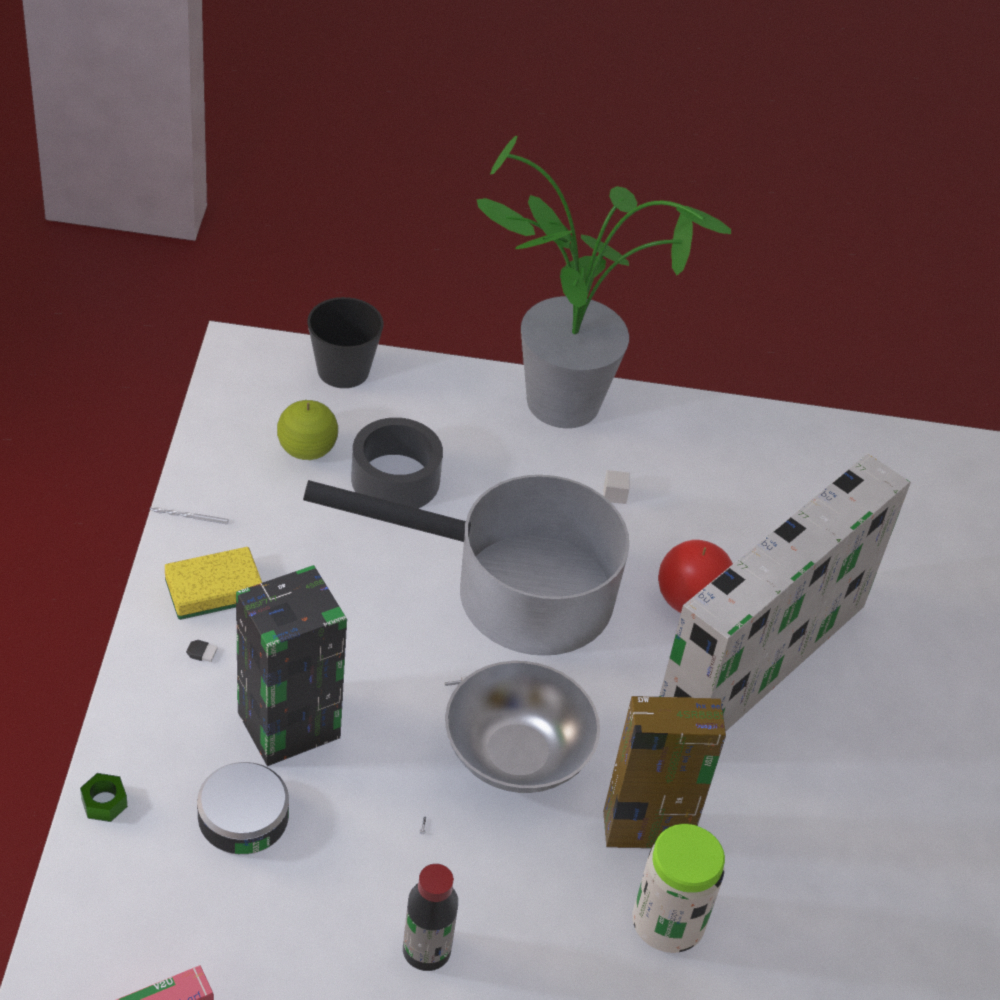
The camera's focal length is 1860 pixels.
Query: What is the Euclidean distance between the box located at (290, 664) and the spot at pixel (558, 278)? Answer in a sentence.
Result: The segment joining the box located at (290, 664) and the spot at pixel (558, 278) has a length of 1.8 m.
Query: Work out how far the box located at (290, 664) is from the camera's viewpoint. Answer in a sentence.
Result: Along the camera's viewing axis, the box located at (290, 664) is 1.7 m out.
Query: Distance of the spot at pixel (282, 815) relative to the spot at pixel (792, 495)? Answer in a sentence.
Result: The 3D distance between the spot at pixel (792, 495) and the spot at pixel (282, 815) comes to 0.7 m.
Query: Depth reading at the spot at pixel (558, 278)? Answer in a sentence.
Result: In this image, the depth of the spot at pixel (558, 278) is roughly 3.4 m.
